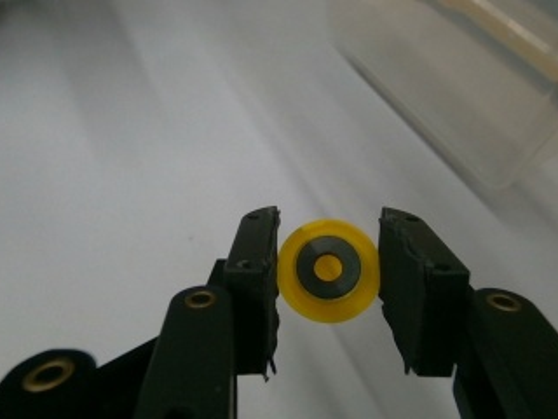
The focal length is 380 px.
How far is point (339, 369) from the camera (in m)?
0.14
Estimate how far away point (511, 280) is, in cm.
14.8
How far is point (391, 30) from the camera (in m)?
0.20
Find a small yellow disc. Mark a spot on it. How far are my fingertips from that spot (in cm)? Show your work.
Where the fingertips would meet: pixel (320, 231), depth ≈ 11.2 cm
Small yellow disc: pixel (328, 255), depth ≈ 8.7 cm
Forward = object depth - fingertip depth = 8.7 - 11.2 = -2.5 cm
Right of the fingertips ≈ 0.0 cm
Down from the fingertips ≈ 0.4 cm
Distance = sqrt(forward^2 + right^2 + down^2) = sqrt((-2.5)^2 + 0.0^2 + 0.4^2) = 2.5 cm
